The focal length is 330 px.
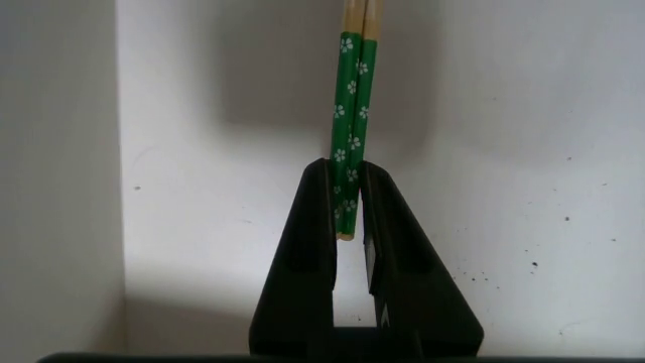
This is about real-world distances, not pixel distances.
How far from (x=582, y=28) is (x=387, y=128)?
3.16 inches

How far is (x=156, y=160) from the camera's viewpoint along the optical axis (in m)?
0.158

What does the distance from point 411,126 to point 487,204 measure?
2.08 inches

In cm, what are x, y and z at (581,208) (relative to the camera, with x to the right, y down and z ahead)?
(12.0, 1.3, 14.9)

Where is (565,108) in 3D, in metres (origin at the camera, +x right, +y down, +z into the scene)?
(0.101, -0.030, 0.133)

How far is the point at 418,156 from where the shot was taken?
5.79 inches

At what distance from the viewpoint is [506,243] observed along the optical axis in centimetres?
16.1

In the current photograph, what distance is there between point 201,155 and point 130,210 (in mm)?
53

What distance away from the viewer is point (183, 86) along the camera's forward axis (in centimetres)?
14.3

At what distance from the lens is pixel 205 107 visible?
146 mm

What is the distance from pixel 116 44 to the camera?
13.7 centimetres

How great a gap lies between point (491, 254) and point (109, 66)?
19.8cm

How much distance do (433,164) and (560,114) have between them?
5.4cm

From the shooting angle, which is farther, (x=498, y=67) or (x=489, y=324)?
(x=489, y=324)

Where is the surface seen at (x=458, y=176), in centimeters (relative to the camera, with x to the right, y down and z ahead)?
(6.3, -0.2, 14.9)

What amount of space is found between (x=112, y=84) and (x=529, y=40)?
17.2 centimetres

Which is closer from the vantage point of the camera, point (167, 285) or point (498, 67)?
point (498, 67)

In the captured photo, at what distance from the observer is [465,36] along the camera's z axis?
0.126 metres

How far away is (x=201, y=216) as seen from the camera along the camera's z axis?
0.169m

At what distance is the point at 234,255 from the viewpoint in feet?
0.583
